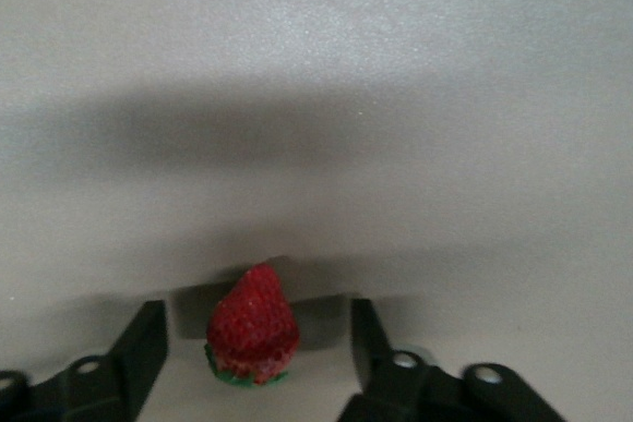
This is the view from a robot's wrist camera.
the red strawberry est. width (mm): 29
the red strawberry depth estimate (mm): 131
